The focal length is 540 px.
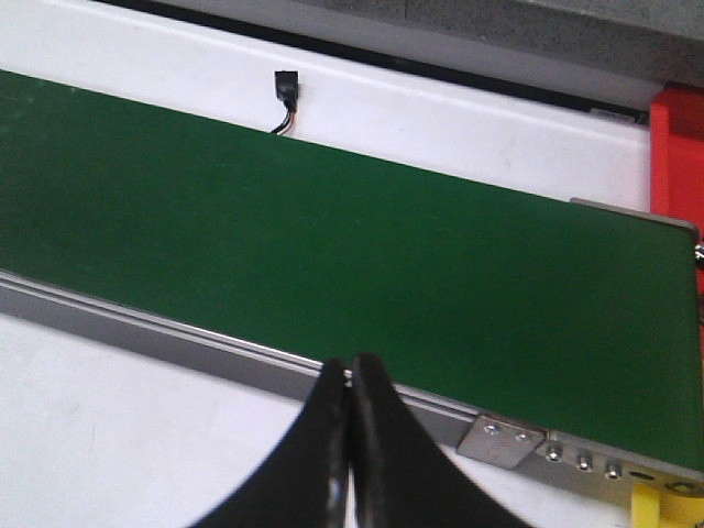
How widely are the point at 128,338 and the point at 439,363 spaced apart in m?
0.188

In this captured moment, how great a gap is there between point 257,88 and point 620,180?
322 millimetres

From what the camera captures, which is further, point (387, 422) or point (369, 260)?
point (369, 260)

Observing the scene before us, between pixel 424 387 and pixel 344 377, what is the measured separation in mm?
181

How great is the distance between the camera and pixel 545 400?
271mm

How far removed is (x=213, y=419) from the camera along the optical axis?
1.088 ft

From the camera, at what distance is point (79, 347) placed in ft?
1.165

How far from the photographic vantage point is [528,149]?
0.461 meters

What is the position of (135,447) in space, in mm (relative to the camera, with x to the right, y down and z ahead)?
(-125, 115, 322)

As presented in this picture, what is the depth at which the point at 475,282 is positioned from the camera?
1.012 feet

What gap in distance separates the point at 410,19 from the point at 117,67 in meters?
0.273

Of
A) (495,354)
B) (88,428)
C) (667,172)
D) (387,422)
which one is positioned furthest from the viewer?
(667,172)

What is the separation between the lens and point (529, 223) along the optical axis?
13.06 inches

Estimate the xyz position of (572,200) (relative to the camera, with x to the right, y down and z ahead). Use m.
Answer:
(0.141, -0.032, 0.343)

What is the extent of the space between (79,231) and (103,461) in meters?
0.134

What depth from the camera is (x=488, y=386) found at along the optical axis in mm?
274

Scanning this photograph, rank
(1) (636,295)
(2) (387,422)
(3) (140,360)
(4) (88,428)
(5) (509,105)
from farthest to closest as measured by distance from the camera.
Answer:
(5) (509,105) → (3) (140,360) → (4) (88,428) → (1) (636,295) → (2) (387,422)

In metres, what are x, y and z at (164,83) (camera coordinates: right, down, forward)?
(-0.168, -0.153, 0.497)

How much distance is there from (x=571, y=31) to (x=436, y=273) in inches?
9.61

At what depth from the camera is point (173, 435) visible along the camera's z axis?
326mm

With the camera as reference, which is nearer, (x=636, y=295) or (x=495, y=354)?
(x=495, y=354)

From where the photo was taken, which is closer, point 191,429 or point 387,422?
point 387,422

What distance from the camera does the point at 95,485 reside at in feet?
1.017
